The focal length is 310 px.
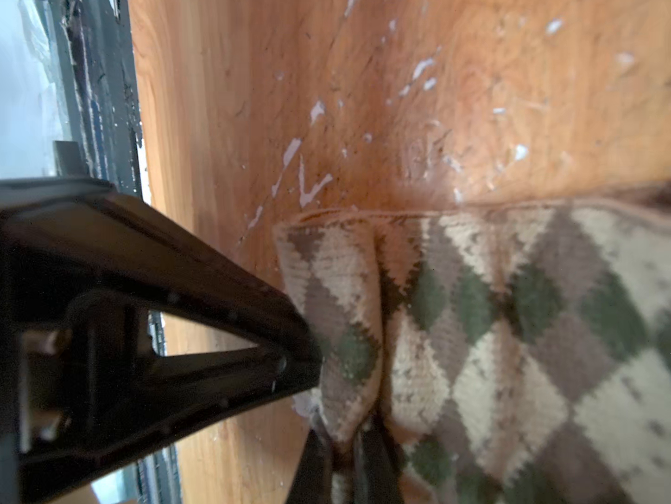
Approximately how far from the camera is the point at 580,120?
6.0 cm

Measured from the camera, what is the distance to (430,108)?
0.253 ft

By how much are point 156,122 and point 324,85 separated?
11.0 cm

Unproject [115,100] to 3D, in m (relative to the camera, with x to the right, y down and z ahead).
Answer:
(-0.135, -0.087, 0.192)

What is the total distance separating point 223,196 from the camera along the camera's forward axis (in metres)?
0.135

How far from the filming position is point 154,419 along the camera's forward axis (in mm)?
82

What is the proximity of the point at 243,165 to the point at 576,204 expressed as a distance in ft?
0.354

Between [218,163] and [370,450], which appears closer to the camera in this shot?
[370,450]

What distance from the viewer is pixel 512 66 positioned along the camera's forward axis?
2.57 inches

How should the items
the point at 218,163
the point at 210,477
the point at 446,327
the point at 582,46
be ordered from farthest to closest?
the point at 210,477, the point at 218,163, the point at 446,327, the point at 582,46

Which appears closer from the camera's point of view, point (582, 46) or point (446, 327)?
point (582, 46)

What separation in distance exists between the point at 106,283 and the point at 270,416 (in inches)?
3.87

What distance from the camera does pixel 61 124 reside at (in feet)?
0.808

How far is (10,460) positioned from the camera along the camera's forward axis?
0.068m

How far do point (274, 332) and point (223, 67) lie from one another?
0.325 ft

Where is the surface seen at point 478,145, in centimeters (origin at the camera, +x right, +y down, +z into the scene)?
(3.4, -2.4, 7.2)

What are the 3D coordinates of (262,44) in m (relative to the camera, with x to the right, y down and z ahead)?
(-0.025, -0.068, 0.107)

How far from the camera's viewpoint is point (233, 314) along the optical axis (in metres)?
0.082

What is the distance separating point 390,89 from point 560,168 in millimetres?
45

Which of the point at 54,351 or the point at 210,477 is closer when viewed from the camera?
the point at 54,351

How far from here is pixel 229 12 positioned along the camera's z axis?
0.376 feet

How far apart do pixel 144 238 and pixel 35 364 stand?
33 mm

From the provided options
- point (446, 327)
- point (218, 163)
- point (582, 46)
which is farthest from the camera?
point (218, 163)
